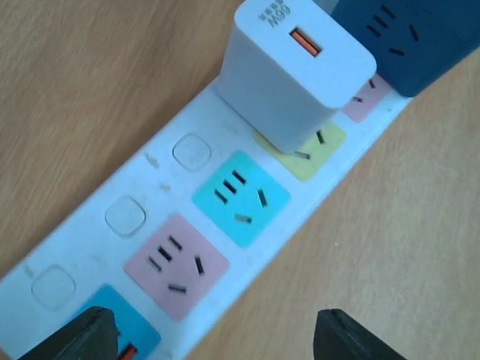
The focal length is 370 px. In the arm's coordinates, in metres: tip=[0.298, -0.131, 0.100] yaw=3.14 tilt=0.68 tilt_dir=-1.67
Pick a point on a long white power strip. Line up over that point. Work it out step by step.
Long white power strip: pixel (180, 231)
Spot straight below the gripper: (205, 310)
Offset right in the picture: about -0.012 m
Offset up in the picture: about 0.034 m
Picture right, in the arm's axes = (cos(yaw), sin(yaw)) = (cos(3.14), sin(3.14)) = (-1.000, 0.002)
Picture up, in the arm's axes = (-sin(yaw), cos(yaw)) = (-0.002, -1.000)
Move = offset right * picture right + offset up * picture up = -0.012 * (-1.000, 0.002) + 0.034 * (-0.002, -1.000) = (0.012, -0.034) m
Target = tip + move = (0.298, -0.131) + (0.012, -0.034) = (0.310, -0.165) m
Distance to move = sqrt(0.012^2 + (-0.034)^2) = 0.036 m
Lined up before moving (within 0.02 m)? 0.036 >= 0.02, so no
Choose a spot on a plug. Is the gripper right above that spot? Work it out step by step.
Plug: pixel (420, 23)
Spot straight below the gripper: (205, 310)
Offset right in the picture: about 0.084 m
Offset up in the picture: about 0.115 m
Picture right, in the arm's axes = (cos(yaw), sin(yaw)) = (cos(3.14), sin(3.14)) = (-1.000, 0.002)
Picture up, in the arm's axes = (-sin(yaw), cos(yaw)) = (-0.002, -1.000)
Move = offset right * picture right + offset up * picture up = 0.084 * (-1.000, 0.002) + 0.115 * (-0.002, -1.000) = (-0.084, -0.115) m
Target = tip + move = (0.298, -0.131) + (-0.084, -0.115) = (0.214, -0.246) m
Distance to move = sqrt((-0.084)^2 + (-0.115)^2) = 0.142 m
Lined up (within 0.02 m)? 0.142 >= 0.02, so no
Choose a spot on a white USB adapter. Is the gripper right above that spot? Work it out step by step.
White USB adapter: pixel (293, 68)
Spot straight below the gripper: (205, 310)
Offset right in the picture: about 0.026 m
Offset up in the picture: about 0.082 m
Picture right, in the arm's axes = (cos(yaw), sin(yaw)) = (cos(3.14), sin(3.14)) = (-1.000, 0.002)
Picture up, in the arm's axes = (-sin(yaw), cos(yaw)) = (-0.002, -1.000)
Move = offset right * picture right + offset up * picture up = 0.026 * (-1.000, 0.002) + 0.082 * (-0.002, -1.000) = (-0.026, -0.082) m
Target = tip + move = (0.298, -0.131) + (-0.026, -0.082) = (0.272, -0.213) m
Distance to move = sqrt((-0.026)^2 + (-0.082)^2) = 0.086 m
Lined up (within 0.02 m)? 0.086 >= 0.02, so no
